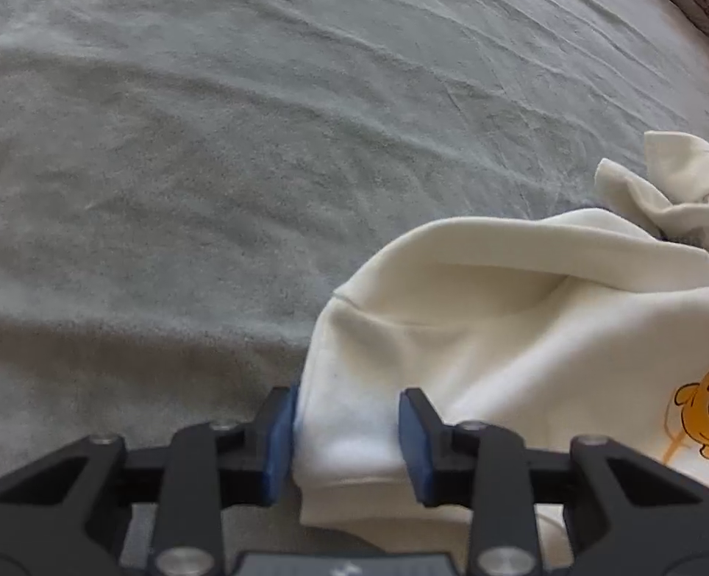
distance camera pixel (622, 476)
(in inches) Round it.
3 inches

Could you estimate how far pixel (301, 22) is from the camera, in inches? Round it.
10 inches

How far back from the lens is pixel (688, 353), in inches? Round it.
8 inches

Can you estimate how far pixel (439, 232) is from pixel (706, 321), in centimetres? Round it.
12 centimetres

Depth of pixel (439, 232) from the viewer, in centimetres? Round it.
18 centimetres

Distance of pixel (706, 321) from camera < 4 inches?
no

